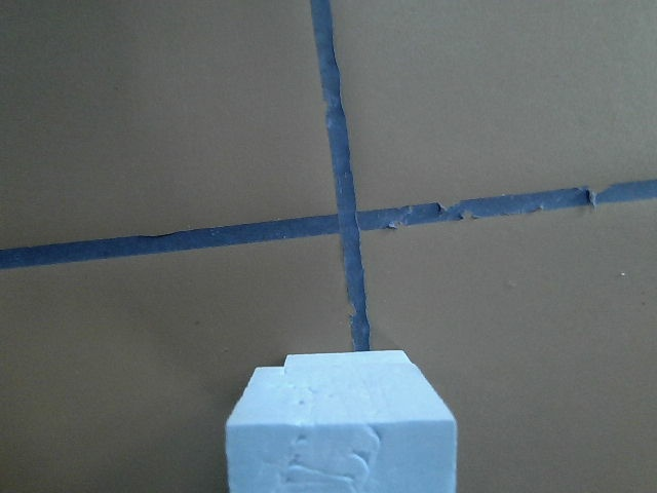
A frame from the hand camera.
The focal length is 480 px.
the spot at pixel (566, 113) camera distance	247 mm
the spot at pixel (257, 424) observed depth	151 mm
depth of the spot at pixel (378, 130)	244 mm
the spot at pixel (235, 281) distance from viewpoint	242 mm
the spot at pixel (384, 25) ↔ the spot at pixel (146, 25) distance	119 mm
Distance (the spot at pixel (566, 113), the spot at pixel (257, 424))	215 mm
